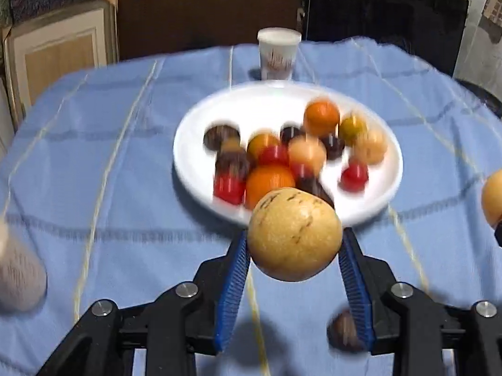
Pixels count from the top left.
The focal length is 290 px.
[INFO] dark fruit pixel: <342, 330>
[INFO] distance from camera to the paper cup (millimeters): 446
